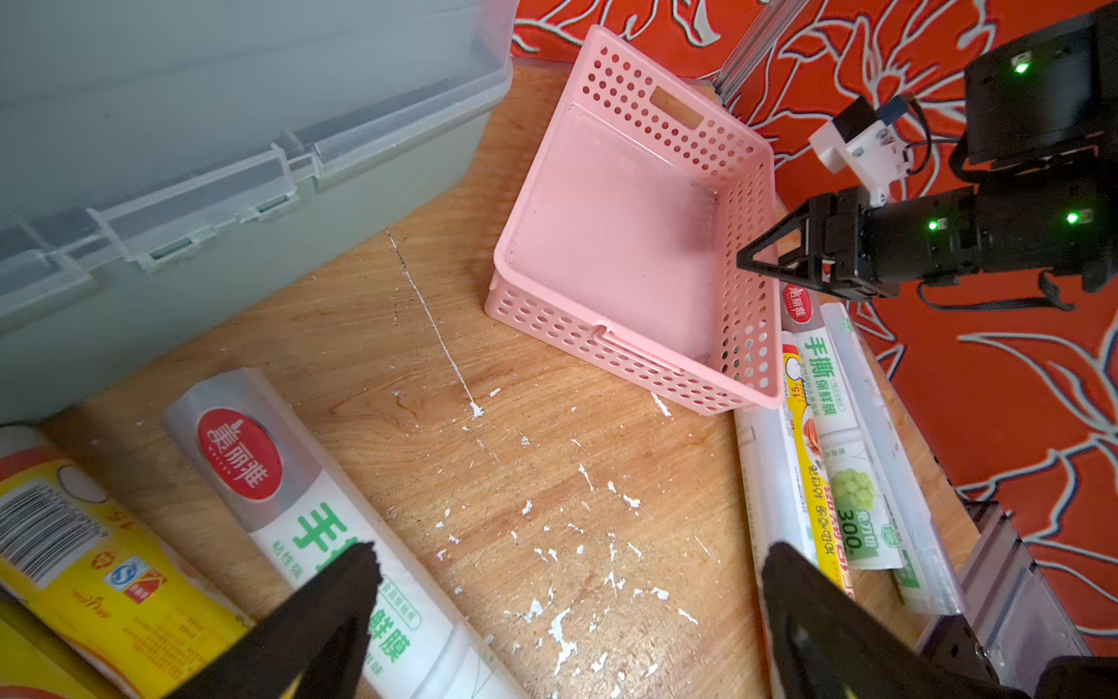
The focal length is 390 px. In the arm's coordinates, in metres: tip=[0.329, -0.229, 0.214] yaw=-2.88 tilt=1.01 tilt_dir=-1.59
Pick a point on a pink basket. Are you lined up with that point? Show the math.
Pink basket: at (646, 193)
Where the gripper would land, going straight down: (442, 557)
Offset right in the image ≈ 0.186 m
Offset up in the image ≈ 0.366 m
Image right, in the arm's axes = (cos(yaw), sin(yaw)) = (cos(-2.88), sin(-2.88)) = (-0.966, -0.259)
Image up, in the arm's axes = (-sin(yaw), cos(yaw)) = (0.259, -0.966)
Move = offset right × image right + offset up × image up = 0.186 × (-0.966, -0.259) + 0.366 × (0.259, -0.966) = (-0.085, -0.402) m
Target = tip + move = (0.329, -0.229) + (-0.085, -0.402) = (0.244, -0.631) m
Distance to move = √((-0.085)² + (-0.402)²) = 0.411 m
Lined up (within 0.02 m)? 0.411 ≥ 0.02, so no
